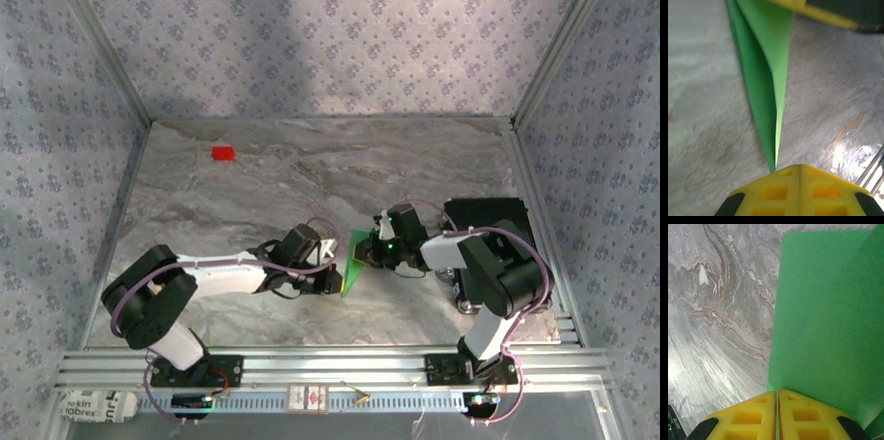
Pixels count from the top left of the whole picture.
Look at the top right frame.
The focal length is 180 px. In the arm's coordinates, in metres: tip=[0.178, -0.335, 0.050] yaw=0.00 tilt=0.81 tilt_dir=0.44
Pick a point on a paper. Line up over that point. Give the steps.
Paper: pixel (764, 67)
Spot straight below the gripper: (763, 155)
Gap right in the image ≈ 0.001 m
Gap up in the image ≈ 0.058 m
Image right, in the arm's axes = (cos(yaw), sin(yaw)) = (cos(0.00), sin(0.00)) = (1.000, 0.000)
Image up, in the arm's axes = (-sin(yaw), cos(yaw)) = (0.000, 1.000)
Move = gap right × image right + gap up × image up = 0.001 × (1.000, 0.000) + 0.058 × (0.000, 1.000) = (0.001, 0.058) m
Goal = tip + move = (0.178, -0.335) + (0.001, 0.058) = (0.179, -0.277) m
Length of the move = √(0.001² + 0.058²) = 0.058 m
Lined up before moving (within 0.02 m)? 0.058 ≥ 0.02, so no
